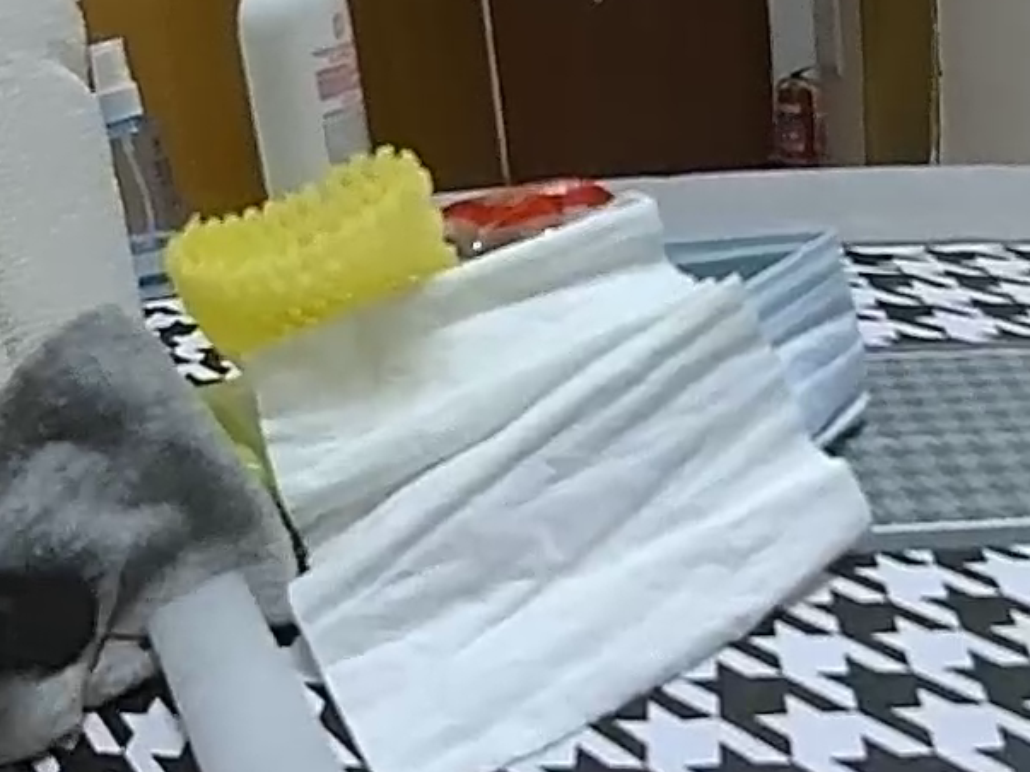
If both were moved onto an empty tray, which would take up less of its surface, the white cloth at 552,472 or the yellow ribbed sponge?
the yellow ribbed sponge
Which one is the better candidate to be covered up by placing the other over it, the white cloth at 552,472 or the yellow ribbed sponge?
the yellow ribbed sponge
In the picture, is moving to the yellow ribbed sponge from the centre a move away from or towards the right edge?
away from
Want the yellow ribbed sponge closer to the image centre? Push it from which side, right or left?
left
